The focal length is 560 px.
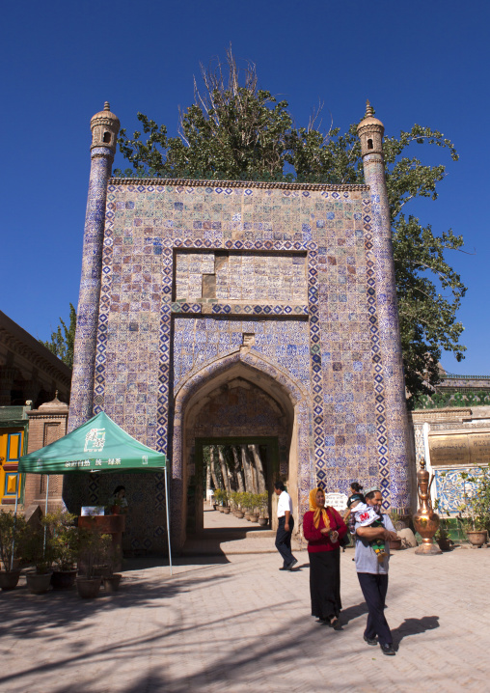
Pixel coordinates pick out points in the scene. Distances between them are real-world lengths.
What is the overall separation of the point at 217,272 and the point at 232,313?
1013 millimetres

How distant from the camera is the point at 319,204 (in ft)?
40.5

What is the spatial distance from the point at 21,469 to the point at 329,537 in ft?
16.5

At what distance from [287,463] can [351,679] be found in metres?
8.83

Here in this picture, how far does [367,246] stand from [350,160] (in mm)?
8466

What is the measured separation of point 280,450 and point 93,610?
23.9 feet

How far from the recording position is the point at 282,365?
37.7 feet

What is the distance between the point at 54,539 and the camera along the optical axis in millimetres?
7148

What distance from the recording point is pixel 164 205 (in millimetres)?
12000

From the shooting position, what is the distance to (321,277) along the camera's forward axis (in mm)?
11906

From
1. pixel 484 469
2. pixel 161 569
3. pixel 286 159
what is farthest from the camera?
pixel 286 159

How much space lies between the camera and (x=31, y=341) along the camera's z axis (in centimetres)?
1554

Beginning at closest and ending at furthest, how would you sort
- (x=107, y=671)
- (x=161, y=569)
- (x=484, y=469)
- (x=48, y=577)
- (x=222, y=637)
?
(x=107, y=671), (x=222, y=637), (x=48, y=577), (x=161, y=569), (x=484, y=469)

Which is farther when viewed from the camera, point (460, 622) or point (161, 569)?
point (161, 569)

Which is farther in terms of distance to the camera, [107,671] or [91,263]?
[91,263]

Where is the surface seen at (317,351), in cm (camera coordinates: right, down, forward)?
(151, 11, 1152)

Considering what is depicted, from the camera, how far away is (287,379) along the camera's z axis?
37.3ft

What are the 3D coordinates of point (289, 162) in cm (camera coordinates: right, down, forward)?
(172, -705, 2130)

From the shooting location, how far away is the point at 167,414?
1084cm

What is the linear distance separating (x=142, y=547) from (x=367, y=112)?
35.4 feet

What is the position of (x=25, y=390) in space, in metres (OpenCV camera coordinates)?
(-6.76, 1.35, 17.09)

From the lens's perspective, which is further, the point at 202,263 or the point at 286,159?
the point at 286,159

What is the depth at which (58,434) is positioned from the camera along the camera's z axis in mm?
10562
